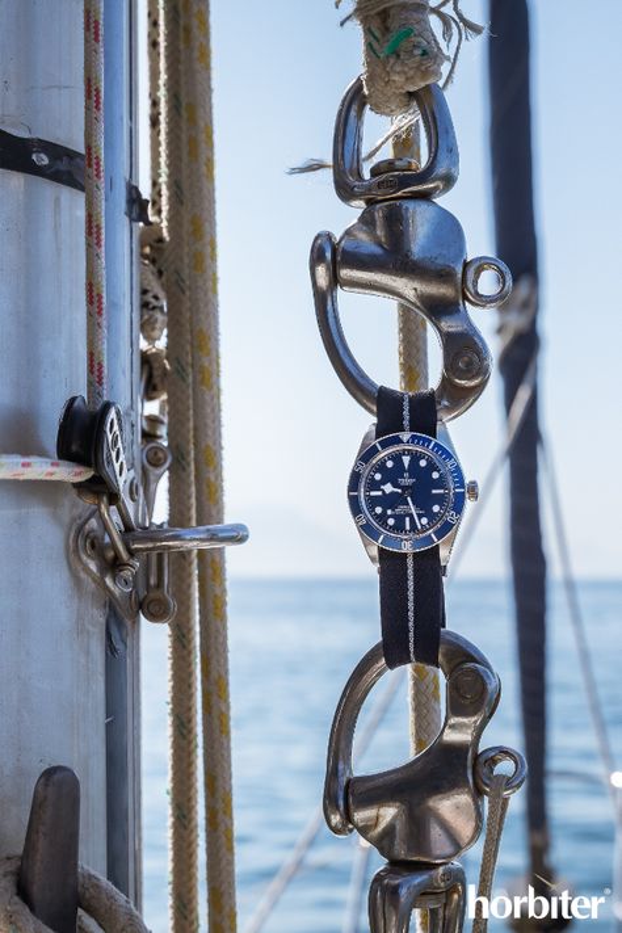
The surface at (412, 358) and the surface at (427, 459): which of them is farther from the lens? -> The surface at (412, 358).
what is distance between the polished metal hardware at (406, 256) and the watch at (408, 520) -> 3.6 inches.
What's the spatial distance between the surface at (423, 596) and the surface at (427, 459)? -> 1.8 inches.
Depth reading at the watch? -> 27.3 inches.
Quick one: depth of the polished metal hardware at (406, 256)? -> 28.0 inches.
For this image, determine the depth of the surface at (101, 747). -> 30.2 inches.
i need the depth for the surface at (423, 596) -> 27.0 inches.
